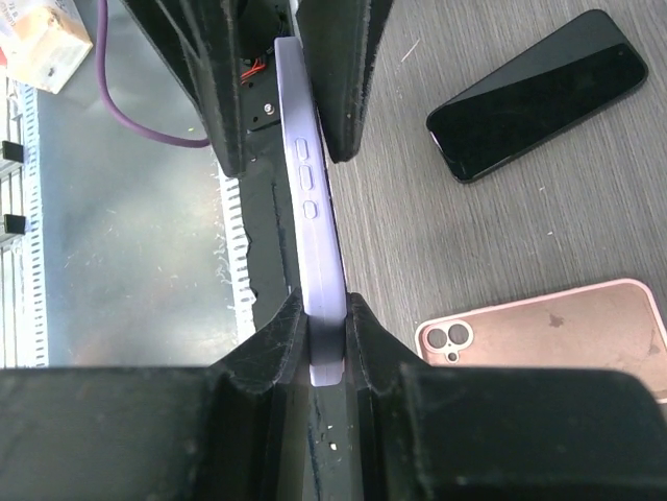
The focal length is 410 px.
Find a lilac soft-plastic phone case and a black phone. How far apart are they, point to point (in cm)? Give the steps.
Lilac soft-plastic phone case: pixel (320, 266), depth ≈ 11.7 cm
Black phone: pixel (585, 67), depth ≈ 29.4 cm
Gap across the image ≈ 23.2 cm
Depth gap = 29.4 - 11.7 = 17.7 cm
Total distance = sqrt(gap across the image^2 + depth gap^2) = sqrt(23.2^2 + 17.7^2) = 29.2 cm
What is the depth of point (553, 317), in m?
0.294
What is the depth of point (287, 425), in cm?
6.5
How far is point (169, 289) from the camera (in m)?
0.470
